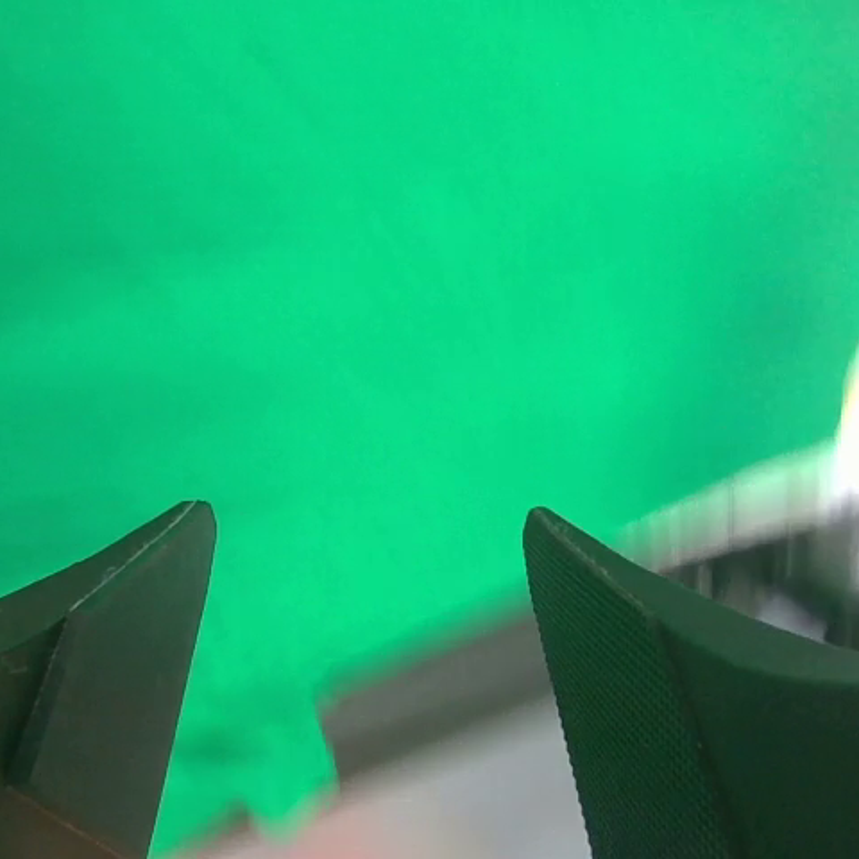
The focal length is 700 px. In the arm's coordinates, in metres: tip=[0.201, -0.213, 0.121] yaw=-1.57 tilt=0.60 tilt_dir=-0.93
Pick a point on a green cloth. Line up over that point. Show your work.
Green cloth: at (376, 278)
Where the gripper would land: (210, 347)
Gap right in the image ~ 0.061 m
Gap up in the image ~ 0.014 m
Image right, in the arm's axes = (cos(yaw), sin(yaw)) = (cos(-1.57), sin(-1.57)) = (0.001, -1.000)
Image up, in the arm's axes = (-sin(yaw), cos(yaw)) = (1.000, 0.001)
Move = gap right * image right + gap up * image up = 0.061 * (0.001, -1.000) + 0.014 * (1.000, 0.001) = (0.014, -0.061) m
New position = tip + move = (0.201, -0.213) + (0.014, -0.061) = (0.215, -0.274) m
Distance to move = sqrt(0.014**2 + (-0.061)**2) = 0.063 m
Lined up to begin with (within 0.02 m)? 0.063 >= 0.02, so no
